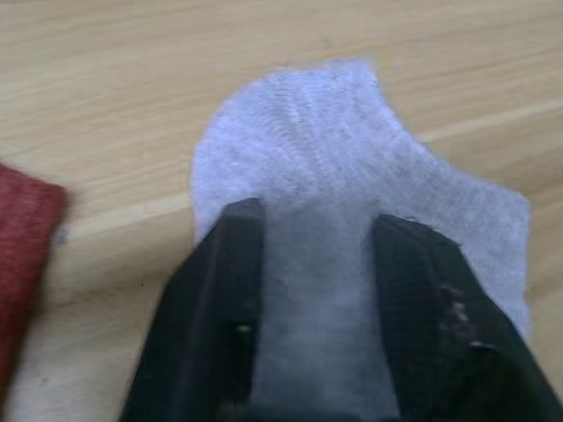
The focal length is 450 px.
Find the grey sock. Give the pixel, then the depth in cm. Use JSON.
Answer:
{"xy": [354, 208], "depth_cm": 11.0}

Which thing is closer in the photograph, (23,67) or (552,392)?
(552,392)

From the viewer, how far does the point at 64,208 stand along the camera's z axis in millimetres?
112

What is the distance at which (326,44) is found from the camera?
15.6 cm

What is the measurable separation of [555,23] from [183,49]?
150 mm

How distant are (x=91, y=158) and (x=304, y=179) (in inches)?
2.34

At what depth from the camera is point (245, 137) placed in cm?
11.4

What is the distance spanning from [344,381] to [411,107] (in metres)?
0.096

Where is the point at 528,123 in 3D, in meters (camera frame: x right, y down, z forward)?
(0.086, -0.031, 0.151)

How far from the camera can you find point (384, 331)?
8.7 cm

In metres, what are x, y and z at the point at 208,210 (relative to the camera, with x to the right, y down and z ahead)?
(-0.018, 0.000, 0.111)

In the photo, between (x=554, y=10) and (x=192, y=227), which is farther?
(x=554, y=10)

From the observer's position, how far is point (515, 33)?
169mm

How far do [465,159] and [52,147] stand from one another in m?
0.125

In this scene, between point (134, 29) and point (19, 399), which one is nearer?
point (19, 399)

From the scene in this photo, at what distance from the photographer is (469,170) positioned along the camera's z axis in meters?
0.142

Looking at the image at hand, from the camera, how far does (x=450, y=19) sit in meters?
0.168

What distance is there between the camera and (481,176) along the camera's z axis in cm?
14.1
